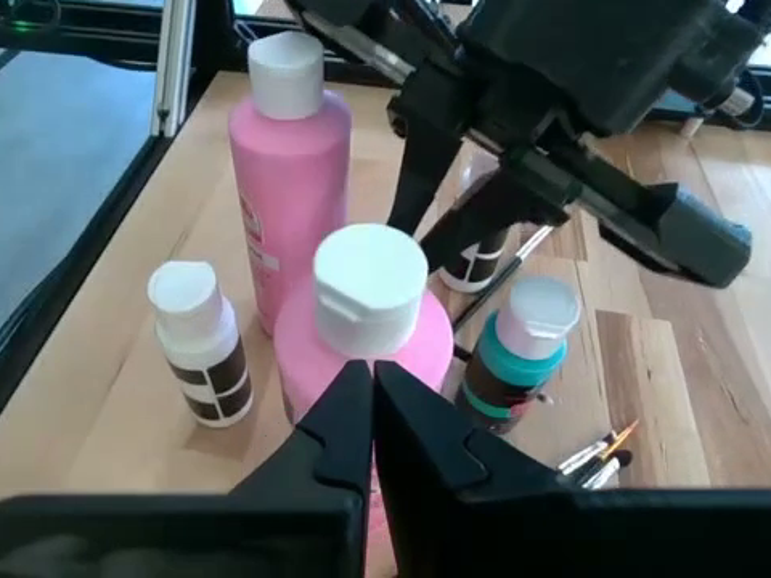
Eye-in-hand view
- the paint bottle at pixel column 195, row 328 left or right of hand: left
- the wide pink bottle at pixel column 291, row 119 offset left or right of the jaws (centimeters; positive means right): -2.5
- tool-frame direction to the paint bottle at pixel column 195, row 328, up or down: down
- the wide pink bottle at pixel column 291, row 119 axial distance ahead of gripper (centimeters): 11.2
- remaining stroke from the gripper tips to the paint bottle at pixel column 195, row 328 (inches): 3.6
